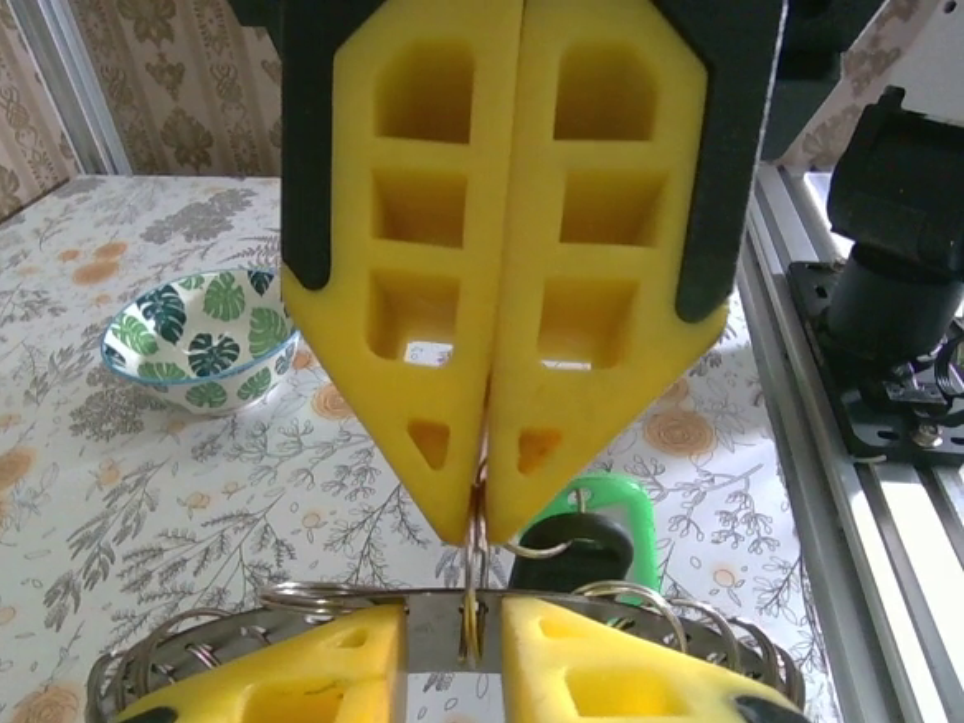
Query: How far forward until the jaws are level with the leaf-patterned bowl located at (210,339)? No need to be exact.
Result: Roughly 340mm ahead of the tips.
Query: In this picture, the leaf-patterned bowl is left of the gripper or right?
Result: For the leaf-patterned bowl, it's left.
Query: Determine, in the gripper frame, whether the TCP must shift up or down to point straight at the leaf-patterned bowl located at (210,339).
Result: Shift down.
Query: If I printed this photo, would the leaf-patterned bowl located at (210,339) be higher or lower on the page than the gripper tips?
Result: The leaf-patterned bowl located at (210,339) is higher in the photo.
